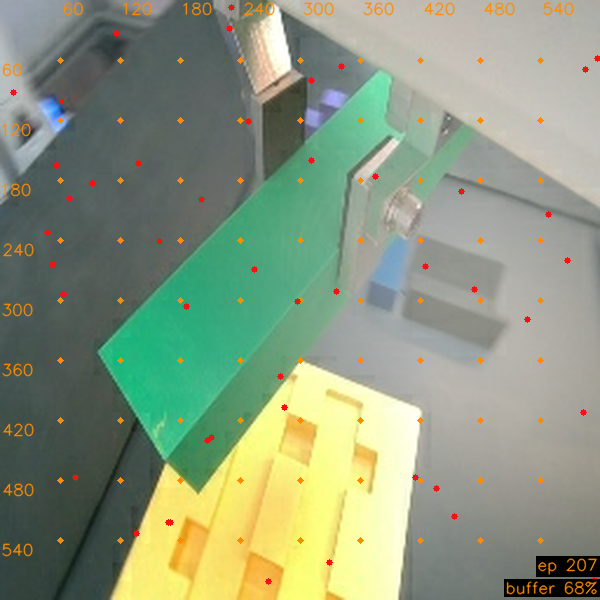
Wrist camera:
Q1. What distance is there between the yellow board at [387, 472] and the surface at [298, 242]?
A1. 0.271 m

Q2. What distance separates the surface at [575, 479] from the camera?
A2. 0.402 m

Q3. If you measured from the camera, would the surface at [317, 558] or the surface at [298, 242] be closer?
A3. the surface at [298, 242]

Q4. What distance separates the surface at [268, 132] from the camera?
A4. 0.145 m

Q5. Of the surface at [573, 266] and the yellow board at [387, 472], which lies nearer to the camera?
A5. the yellow board at [387, 472]

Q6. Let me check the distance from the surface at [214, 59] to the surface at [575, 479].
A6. 0.637 m

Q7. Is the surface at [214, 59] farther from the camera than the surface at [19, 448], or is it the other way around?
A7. the surface at [214, 59]

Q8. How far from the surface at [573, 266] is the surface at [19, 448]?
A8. 0.707 m

